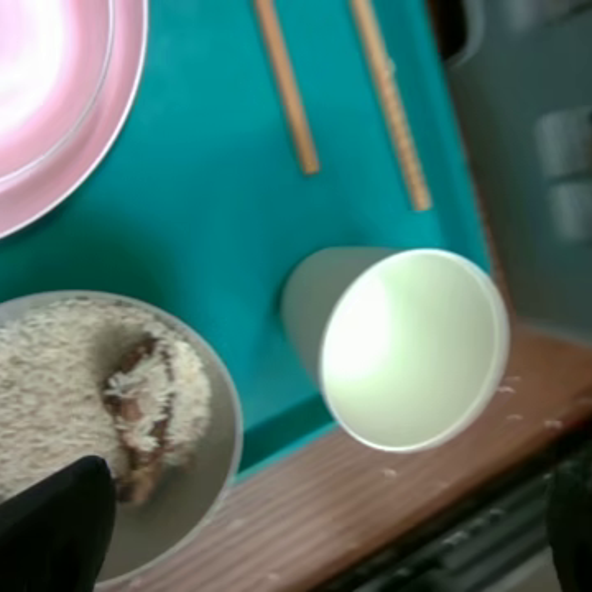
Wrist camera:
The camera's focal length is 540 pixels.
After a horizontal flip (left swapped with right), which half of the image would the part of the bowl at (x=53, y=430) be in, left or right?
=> right
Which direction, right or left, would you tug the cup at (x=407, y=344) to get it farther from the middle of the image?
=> right
